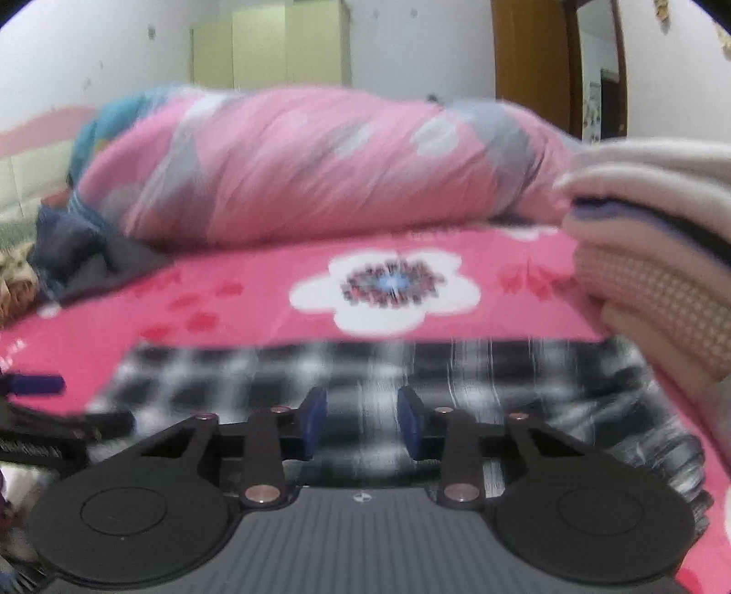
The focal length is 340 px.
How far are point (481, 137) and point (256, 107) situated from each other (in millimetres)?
431

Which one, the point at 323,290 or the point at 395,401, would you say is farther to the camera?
the point at 323,290

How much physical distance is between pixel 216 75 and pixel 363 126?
1831mm

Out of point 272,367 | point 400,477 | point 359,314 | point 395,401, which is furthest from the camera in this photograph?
point 359,314

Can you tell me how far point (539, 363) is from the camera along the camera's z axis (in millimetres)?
223

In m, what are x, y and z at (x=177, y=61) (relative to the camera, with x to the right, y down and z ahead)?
(-1.171, -1.610, 1.505)

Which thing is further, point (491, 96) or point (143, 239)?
point (491, 96)

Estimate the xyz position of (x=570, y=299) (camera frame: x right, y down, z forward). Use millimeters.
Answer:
(282, -19, 396)

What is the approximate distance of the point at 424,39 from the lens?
1.748 m

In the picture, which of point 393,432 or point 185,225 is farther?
point 185,225

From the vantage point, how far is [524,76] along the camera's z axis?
1.581 meters

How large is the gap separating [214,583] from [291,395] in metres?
0.210

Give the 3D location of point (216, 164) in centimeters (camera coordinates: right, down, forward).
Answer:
(-25.1, -25.9, 51.6)

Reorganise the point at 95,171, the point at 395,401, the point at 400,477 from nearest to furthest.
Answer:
the point at 400,477
the point at 395,401
the point at 95,171

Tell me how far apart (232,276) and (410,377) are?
36.5cm

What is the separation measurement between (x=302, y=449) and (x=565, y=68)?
2.718m

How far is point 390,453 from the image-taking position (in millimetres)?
186

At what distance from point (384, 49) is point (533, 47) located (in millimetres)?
1012

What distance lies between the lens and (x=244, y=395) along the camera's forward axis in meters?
0.245

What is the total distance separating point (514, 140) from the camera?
571 millimetres

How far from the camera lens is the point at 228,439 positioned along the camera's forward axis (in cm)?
7.9

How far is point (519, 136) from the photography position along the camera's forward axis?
0.574 meters

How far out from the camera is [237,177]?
0.526 metres
